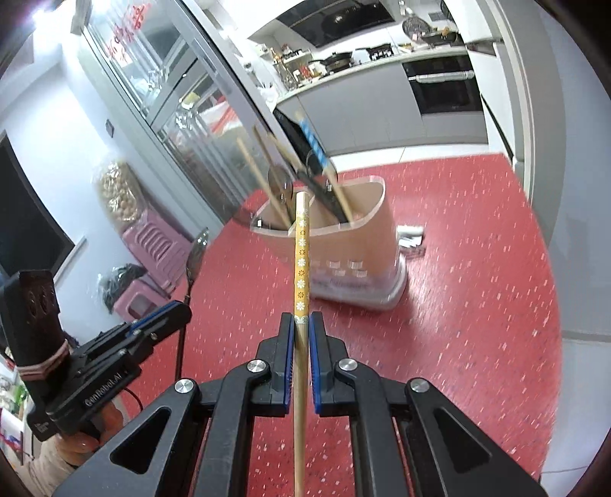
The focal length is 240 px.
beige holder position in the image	(366, 244)
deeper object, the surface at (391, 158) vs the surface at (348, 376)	the surface at (391, 158)
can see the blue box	NO
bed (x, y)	can't see any bed
